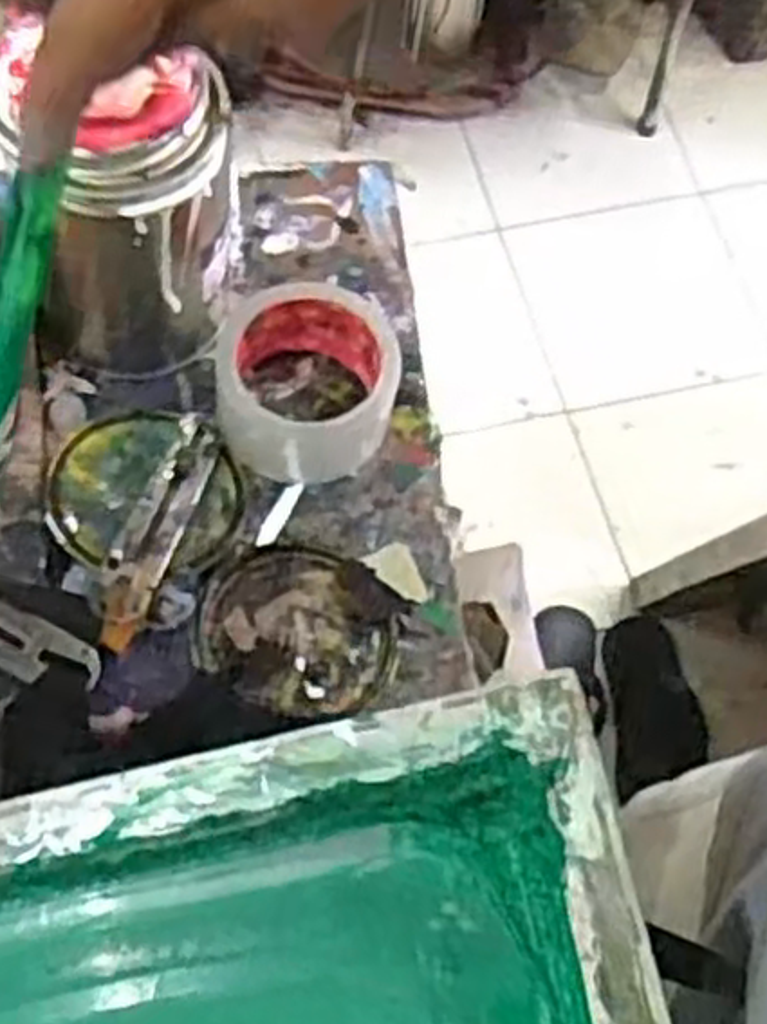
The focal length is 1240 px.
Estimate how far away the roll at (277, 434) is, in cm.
66.3
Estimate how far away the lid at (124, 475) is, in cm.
65.0
